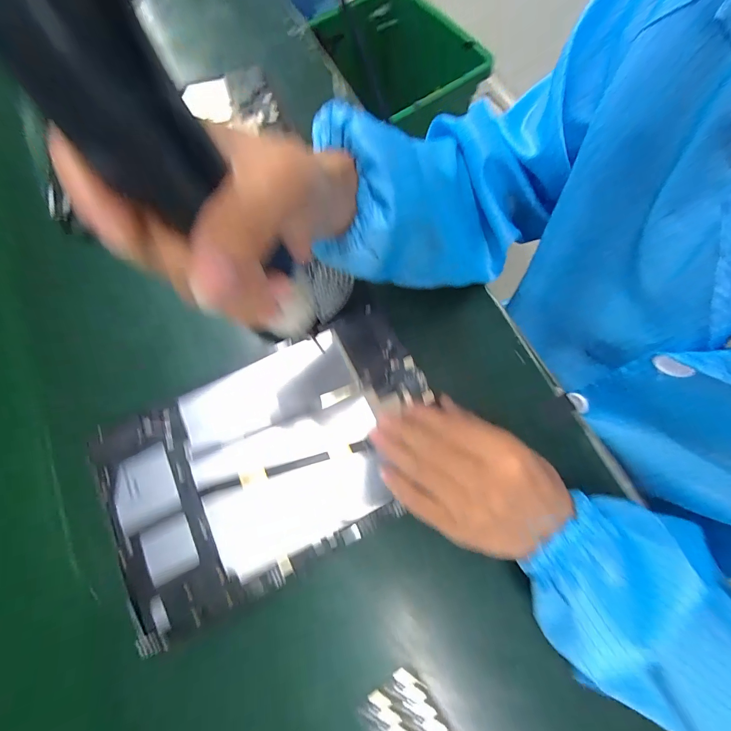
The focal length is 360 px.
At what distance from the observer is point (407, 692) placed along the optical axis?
22.9cm

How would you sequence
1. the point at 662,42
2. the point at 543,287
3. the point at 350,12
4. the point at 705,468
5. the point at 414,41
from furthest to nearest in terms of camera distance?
the point at 414,41 → the point at 350,12 → the point at 543,287 → the point at 705,468 → the point at 662,42

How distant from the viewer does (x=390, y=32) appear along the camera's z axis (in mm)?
721

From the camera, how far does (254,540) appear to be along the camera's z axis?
238 millimetres

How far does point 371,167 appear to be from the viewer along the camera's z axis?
0.620 ft

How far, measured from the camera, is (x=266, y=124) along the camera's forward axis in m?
0.38

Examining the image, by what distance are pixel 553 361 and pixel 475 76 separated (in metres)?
0.55

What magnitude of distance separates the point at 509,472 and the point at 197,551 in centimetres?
21.0

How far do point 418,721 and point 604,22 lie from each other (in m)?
0.45

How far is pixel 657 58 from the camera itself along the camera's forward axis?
18.6 cm

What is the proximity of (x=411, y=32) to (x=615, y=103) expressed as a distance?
2.541 feet

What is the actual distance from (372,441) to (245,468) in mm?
93

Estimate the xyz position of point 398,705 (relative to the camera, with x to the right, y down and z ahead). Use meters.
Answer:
(0.021, 0.217, 0.227)

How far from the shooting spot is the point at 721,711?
18.4cm

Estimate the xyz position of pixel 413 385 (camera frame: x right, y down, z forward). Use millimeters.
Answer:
(37, 15, 272)

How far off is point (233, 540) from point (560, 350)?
0.31 m

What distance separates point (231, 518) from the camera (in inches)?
9.51

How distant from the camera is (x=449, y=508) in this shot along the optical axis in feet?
0.71

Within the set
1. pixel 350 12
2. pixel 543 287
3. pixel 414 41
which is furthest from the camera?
pixel 414 41

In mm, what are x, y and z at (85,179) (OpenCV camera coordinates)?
(-85, -57, 108)

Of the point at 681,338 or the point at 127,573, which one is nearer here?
the point at 681,338

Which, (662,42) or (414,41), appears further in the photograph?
(414,41)

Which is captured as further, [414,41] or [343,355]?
[414,41]
